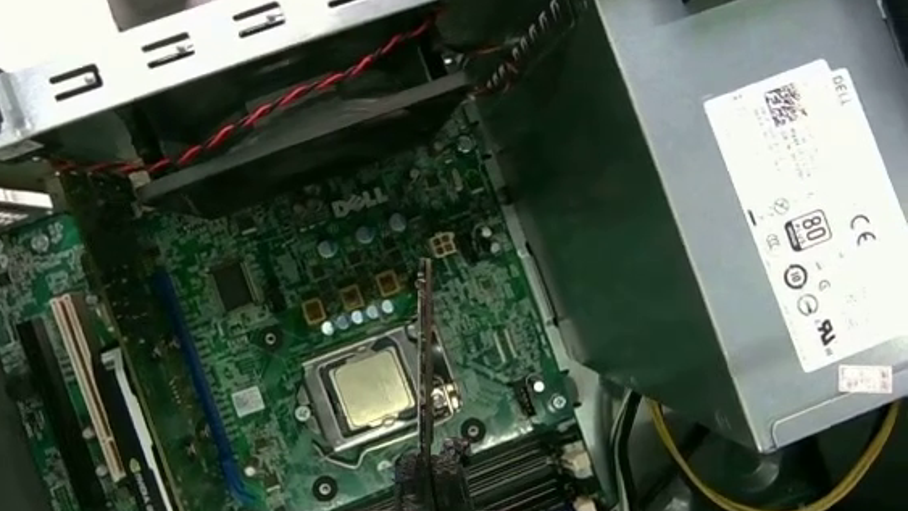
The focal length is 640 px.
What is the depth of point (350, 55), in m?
0.165
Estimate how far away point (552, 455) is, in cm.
30.2
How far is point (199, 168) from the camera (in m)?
0.160
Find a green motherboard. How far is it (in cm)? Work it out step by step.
Location: (260, 326)
Edge pixels: (20, 405), (524, 255)
Apparent span = √((524 - 20)² + (405 - 255)²) = 526 px
True span ≈ 24.6 cm
Distance = focal length × true span / apparent span = 640 × 24.6 / 526 = 29.9 cm
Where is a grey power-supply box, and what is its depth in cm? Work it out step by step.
Location: (708, 182)
Edge pixels: (695, 5), (708, 424)
Apparent span = √((708 - 695)² + (424 - 5)²) = 419 px
True span ≈ 12.2 cm
Distance = focal length × true span / apparent span = 640 × 12.2 / 419 = 18.6 cm
